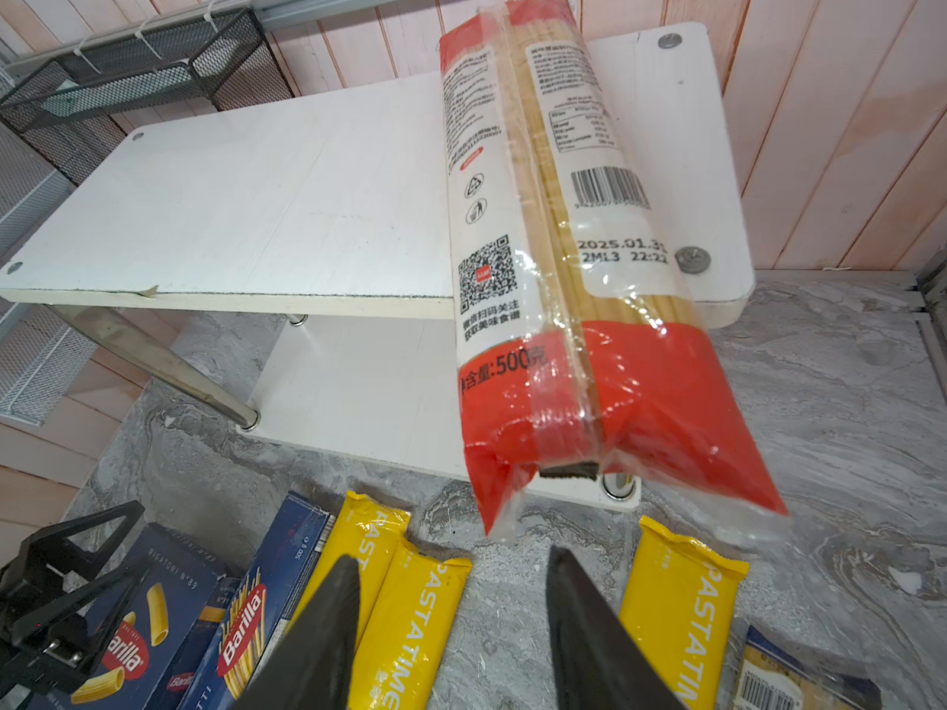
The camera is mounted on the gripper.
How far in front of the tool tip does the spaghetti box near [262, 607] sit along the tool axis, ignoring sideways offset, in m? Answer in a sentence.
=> The forward offset of the spaghetti box near [262, 607] from the gripper's fingertips along the tool axis is 0.207 metres.
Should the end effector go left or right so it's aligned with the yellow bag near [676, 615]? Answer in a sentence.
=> To line up with the yellow bag near [676, 615], the gripper must shift right.
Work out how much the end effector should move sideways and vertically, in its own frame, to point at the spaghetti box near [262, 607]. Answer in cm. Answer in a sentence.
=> The sideways and vertical offset from the gripper's axis to the spaghetti box near [262, 607] is 19.6 centimetres left and 34.4 centimetres down.
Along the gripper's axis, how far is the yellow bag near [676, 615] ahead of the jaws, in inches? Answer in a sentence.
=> The along-axis distance from the fingertips to the yellow bag near [676, 615] works out to 5.9 inches.
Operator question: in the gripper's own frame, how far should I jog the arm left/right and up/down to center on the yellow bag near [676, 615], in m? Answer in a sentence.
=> Aligning the claw with the yellow bag near [676, 615] in gripper coordinates takes 0.209 metres right and 0.269 metres down.
